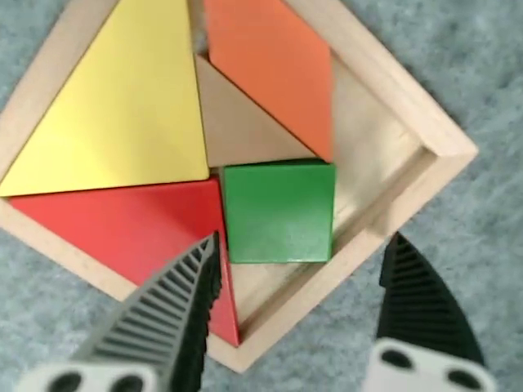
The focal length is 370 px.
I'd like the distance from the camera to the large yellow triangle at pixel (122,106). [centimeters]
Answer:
11.1 centimeters
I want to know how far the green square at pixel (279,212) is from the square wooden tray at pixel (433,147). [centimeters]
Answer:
5.3 centimeters
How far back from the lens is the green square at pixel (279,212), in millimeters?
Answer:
123 millimeters
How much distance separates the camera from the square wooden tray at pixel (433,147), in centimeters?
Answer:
11.8 centimeters
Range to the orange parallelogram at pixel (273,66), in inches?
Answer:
4.3 inches
